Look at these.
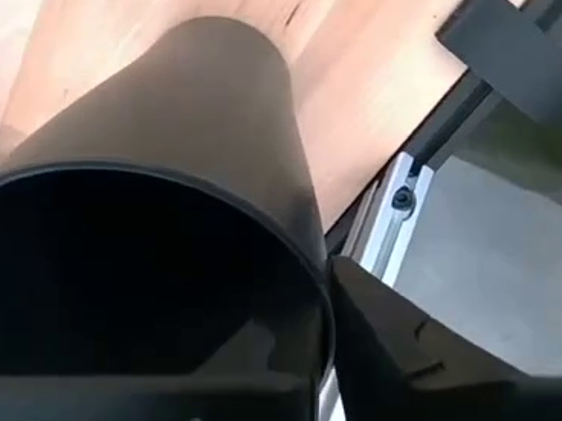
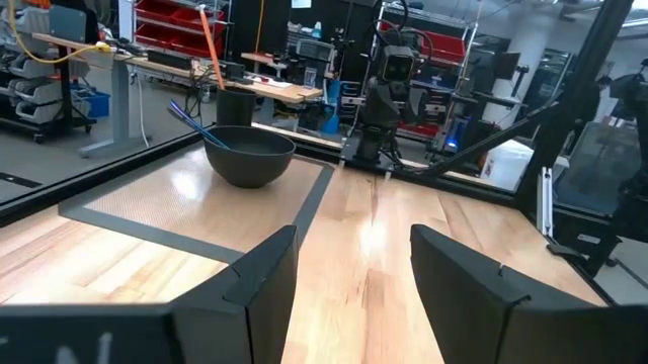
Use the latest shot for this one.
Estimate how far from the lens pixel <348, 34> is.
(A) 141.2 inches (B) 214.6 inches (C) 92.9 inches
(A)

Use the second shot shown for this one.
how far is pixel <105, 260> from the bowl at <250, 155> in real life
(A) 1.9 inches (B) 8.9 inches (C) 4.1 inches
(B)

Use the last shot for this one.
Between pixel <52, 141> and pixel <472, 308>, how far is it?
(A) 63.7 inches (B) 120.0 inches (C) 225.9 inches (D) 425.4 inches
(B)

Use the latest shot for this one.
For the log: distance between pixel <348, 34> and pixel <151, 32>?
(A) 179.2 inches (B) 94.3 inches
(B)

